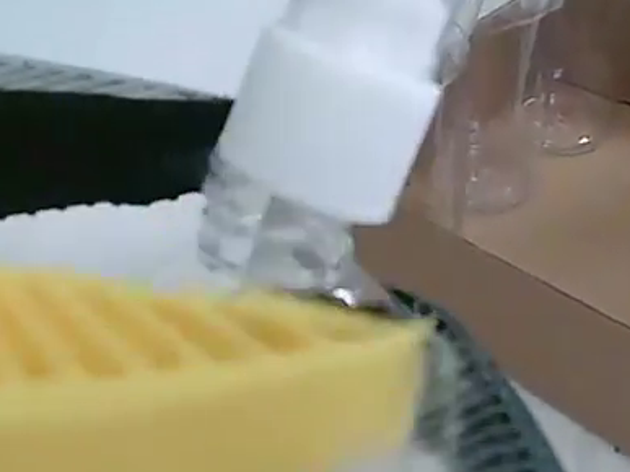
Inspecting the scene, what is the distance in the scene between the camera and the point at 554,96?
342 millimetres

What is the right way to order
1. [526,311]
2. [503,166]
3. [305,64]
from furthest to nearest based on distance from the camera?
1. [503,166]
2. [526,311]
3. [305,64]

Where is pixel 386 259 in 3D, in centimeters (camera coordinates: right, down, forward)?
(2.6, 0.8, 26.8)

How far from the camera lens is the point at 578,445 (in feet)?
0.771

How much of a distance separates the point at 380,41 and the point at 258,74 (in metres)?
0.019

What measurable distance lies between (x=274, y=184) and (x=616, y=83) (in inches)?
11.27

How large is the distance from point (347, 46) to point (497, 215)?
224mm

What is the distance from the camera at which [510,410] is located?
124mm

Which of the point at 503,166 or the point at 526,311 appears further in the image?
the point at 503,166

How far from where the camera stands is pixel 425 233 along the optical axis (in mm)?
254

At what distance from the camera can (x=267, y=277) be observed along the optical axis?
122mm

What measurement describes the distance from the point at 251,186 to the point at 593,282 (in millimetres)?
210

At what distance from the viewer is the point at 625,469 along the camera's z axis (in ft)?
0.750

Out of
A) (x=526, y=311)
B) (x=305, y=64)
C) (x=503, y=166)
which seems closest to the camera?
(x=305, y=64)

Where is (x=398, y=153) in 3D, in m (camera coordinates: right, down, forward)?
(0.013, -0.013, 0.112)

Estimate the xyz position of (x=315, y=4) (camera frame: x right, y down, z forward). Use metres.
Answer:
(0.000, -0.034, 0.105)

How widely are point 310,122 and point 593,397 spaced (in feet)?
0.535

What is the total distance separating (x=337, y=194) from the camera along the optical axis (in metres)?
0.112

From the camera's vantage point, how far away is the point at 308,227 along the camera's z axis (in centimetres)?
11.7

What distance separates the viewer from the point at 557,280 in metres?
0.288

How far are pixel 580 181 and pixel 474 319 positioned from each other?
0.365ft
